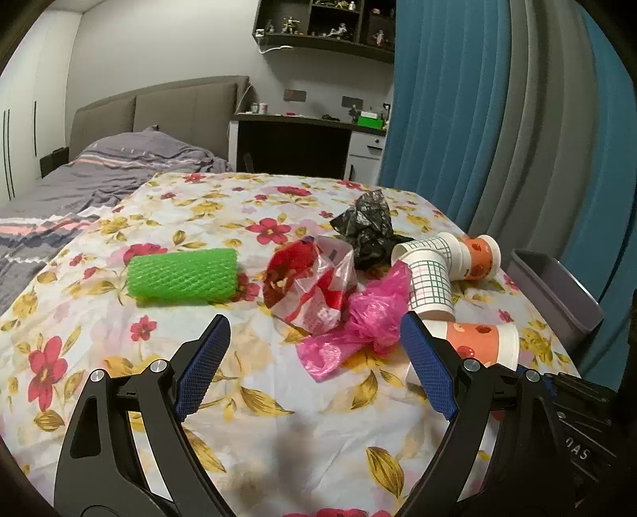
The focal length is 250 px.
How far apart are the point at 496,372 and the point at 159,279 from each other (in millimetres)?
262

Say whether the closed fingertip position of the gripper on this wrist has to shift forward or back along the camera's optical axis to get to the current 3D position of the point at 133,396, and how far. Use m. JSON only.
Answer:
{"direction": "back", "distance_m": 0.077}

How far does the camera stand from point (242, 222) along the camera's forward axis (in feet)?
1.24

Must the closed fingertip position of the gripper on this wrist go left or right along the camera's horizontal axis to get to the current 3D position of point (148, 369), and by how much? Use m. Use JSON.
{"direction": "left", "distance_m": 0.059}

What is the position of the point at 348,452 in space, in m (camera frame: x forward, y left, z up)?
(0.121, -0.022, -0.133)

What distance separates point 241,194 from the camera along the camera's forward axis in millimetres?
486

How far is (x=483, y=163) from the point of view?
0.54m

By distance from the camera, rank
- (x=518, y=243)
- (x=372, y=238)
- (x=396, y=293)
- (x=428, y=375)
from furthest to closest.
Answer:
(x=518, y=243) > (x=372, y=238) > (x=396, y=293) > (x=428, y=375)

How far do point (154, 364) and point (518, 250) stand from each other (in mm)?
544

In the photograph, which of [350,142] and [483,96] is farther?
[350,142]

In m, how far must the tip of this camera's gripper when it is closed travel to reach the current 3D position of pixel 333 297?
0.07

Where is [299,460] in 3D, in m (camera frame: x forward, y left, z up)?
(0.113, 0.010, -0.133)

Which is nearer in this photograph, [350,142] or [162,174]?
[162,174]

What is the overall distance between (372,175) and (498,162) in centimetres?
96.9

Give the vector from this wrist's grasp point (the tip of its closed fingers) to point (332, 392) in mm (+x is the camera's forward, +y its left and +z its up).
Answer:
(32, -13, -71)

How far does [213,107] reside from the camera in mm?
1339

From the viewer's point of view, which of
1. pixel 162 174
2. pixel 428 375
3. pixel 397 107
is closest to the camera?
pixel 428 375

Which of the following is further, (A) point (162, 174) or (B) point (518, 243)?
(A) point (162, 174)

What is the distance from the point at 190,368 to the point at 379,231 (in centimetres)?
29.5

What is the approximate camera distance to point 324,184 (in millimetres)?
618

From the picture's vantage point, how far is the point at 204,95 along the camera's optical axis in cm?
130.5

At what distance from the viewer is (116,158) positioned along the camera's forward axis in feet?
3.53

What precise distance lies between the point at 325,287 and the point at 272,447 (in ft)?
0.43

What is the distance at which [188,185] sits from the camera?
0.51 m

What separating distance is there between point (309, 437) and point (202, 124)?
1768 millimetres

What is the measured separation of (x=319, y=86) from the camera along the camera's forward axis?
5.130ft

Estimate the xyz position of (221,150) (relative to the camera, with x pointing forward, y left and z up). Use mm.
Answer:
(1428, 623, 689)
